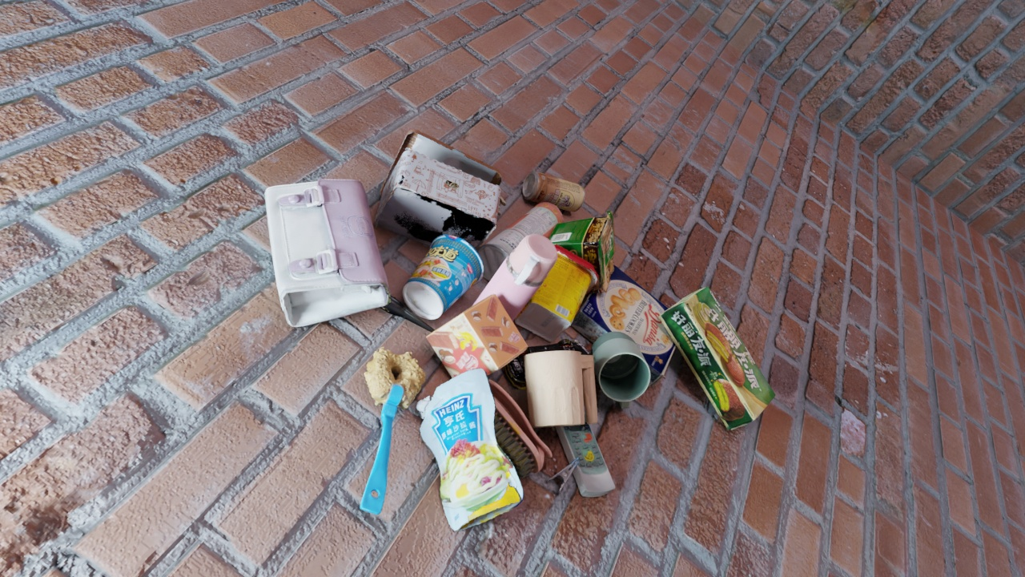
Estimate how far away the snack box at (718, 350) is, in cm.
132.1
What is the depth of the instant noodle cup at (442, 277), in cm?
112.5
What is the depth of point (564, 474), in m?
1.021
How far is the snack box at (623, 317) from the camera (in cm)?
132.1
